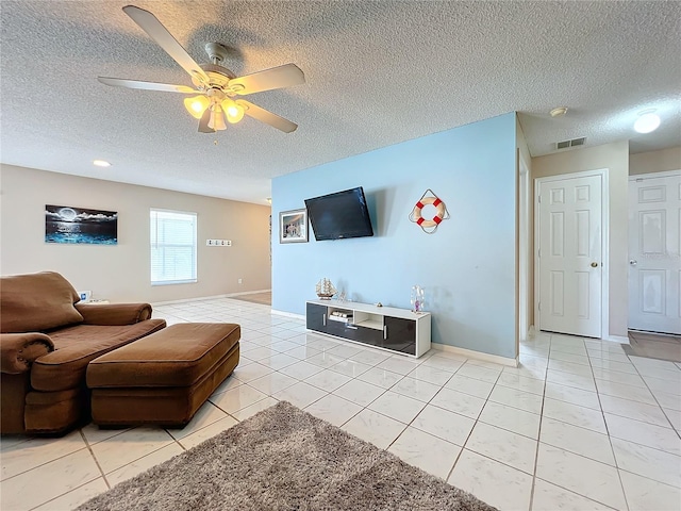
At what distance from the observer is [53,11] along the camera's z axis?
1483 mm

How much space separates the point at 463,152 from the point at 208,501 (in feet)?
10.8

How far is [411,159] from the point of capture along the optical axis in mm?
3240

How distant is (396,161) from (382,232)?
35.4 inches

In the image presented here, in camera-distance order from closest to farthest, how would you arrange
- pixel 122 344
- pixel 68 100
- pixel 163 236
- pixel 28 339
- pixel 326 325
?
pixel 28 339 → pixel 122 344 → pixel 68 100 → pixel 326 325 → pixel 163 236

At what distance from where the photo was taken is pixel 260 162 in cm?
402

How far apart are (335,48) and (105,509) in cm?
266

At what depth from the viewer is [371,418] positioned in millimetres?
1763

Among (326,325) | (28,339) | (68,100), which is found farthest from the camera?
(326,325)

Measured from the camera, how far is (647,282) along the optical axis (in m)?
3.72

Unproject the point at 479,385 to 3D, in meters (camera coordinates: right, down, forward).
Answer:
(1.13, 1.06, 2.21)

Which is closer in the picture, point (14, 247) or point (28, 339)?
point (28, 339)

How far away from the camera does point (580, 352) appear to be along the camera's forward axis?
293cm

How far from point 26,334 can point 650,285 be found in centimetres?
642

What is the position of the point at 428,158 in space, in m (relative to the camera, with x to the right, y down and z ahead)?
(1.01, -1.12, 3.10)

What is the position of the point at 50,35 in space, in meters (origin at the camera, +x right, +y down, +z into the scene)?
(-1.77, -1.34, 1.65)

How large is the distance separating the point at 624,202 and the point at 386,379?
3.53 meters

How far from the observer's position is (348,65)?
6.33 ft

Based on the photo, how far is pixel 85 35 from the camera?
1.66 meters

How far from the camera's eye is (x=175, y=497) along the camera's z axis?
1.17 metres

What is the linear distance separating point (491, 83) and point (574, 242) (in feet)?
8.60

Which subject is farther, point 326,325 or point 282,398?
point 326,325

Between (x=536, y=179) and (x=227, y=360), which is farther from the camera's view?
(x=536, y=179)
